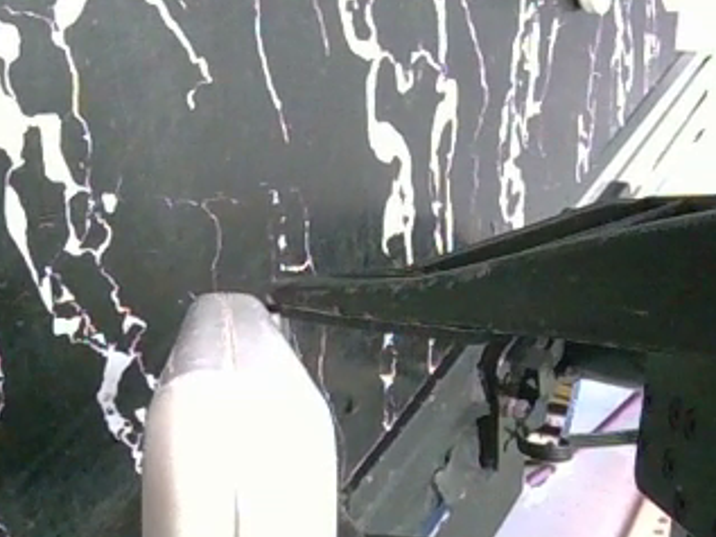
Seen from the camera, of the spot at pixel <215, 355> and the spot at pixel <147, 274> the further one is the spot at pixel <147, 274>.
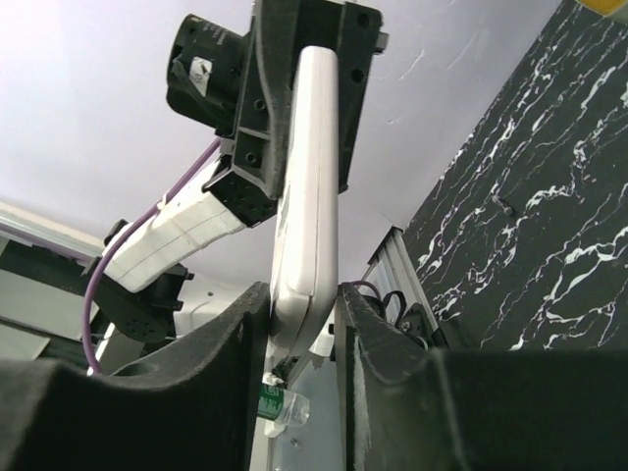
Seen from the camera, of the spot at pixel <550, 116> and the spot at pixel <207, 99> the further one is the spot at pixel <550, 116>.
